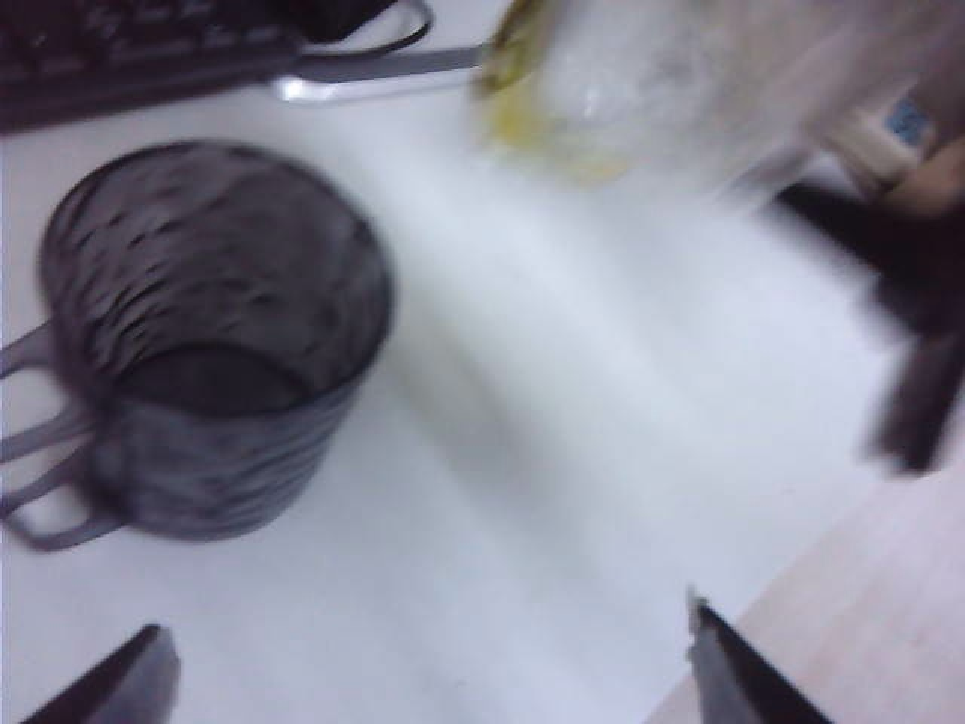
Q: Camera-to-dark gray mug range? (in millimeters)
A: 237 mm
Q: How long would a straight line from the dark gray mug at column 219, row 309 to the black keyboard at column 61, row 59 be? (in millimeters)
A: 118 mm
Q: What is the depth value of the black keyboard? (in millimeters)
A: 255 mm
